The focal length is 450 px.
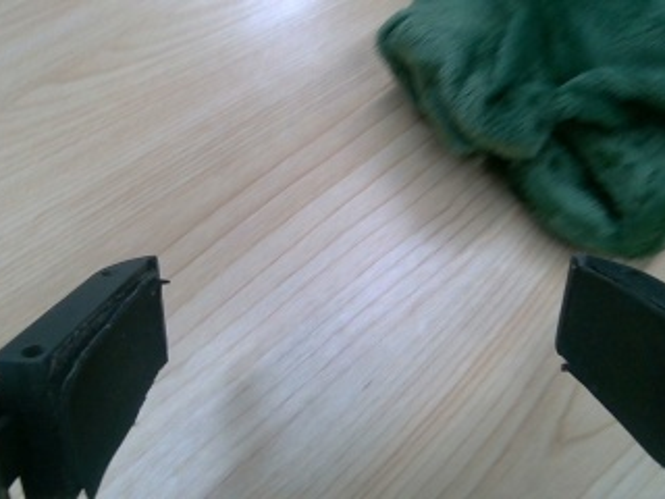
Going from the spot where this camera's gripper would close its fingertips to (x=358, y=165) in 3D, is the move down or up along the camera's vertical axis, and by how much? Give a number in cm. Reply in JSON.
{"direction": "up", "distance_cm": 4.0}

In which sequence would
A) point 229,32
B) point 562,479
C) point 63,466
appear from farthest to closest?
point 229,32 → point 562,479 → point 63,466

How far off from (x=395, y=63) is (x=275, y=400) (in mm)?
121

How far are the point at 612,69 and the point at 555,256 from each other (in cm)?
6.1

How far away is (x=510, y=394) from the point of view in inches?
5.55

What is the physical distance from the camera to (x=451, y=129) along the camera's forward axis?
156 mm

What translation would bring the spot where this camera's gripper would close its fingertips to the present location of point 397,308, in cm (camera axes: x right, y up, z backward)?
(1.7, -1.2, -3.8)

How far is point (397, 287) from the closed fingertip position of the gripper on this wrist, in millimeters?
45

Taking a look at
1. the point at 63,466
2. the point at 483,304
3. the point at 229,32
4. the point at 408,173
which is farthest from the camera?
the point at 229,32

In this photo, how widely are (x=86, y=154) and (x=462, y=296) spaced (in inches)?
6.07

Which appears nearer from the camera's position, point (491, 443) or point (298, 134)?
point (491, 443)

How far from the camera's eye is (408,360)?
0.14m

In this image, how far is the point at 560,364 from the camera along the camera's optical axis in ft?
0.47

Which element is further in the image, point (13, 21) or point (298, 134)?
point (13, 21)

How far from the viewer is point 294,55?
0.20 metres

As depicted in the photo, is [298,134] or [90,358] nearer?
[90,358]

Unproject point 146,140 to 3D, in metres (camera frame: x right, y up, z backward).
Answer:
(-0.076, 0.044, -0.180)

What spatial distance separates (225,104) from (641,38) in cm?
14.5

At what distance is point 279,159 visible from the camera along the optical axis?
0.18 m

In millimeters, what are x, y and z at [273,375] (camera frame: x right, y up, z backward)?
(-19, -40, -142)

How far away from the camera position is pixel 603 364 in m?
0.09

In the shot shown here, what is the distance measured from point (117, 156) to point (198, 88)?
0.05 metres

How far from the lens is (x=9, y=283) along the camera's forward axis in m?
0.15

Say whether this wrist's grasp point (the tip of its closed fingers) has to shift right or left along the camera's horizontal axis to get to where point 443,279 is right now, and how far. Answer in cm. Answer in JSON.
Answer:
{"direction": "right", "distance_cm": 3.3}

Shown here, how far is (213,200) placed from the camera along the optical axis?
0.17 metres

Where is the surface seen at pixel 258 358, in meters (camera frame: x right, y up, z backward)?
(-0.024, -0.035, -0.144)

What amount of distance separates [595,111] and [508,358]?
0.08m
